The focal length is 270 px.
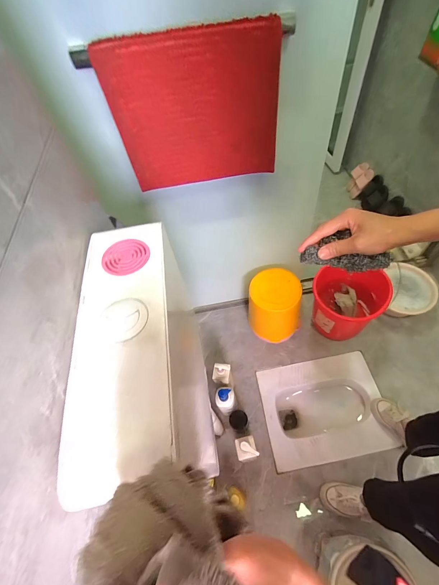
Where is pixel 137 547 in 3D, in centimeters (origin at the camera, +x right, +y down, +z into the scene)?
(-4.1, 12.9, 13.2)

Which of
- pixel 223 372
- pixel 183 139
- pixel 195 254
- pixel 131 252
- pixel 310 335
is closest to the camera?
pixel 131 252

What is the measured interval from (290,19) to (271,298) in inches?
32.03

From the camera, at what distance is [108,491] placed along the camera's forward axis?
25.8cm

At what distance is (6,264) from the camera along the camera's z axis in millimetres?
262

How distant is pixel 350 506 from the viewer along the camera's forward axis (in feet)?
2.90

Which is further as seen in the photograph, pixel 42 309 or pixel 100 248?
pixel 100 248

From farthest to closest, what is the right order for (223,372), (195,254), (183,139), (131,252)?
1. (195,254)
2. (223,372)
3. (183,139)
4. (131,252)

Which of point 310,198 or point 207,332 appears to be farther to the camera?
point 207,332

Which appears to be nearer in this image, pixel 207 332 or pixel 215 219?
pixel 215 219

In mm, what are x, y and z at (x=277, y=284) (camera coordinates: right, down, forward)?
(258, -29, 1166)

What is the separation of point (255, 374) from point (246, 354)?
11.9 centimetres

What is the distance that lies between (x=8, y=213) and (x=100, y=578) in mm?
301

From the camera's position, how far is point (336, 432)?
110.5 centimetres

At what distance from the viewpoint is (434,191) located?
142.6 centimetres

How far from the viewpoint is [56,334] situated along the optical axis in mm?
307

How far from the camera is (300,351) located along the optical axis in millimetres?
1320

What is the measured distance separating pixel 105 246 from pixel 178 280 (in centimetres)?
89.8

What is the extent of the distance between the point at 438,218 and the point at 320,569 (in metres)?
0.94

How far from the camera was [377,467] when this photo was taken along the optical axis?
1.02m

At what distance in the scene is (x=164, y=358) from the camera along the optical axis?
11.80 inches

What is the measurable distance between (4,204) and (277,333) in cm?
117.0

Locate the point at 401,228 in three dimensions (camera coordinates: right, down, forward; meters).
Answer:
(0.230, -0.079, 0.326)
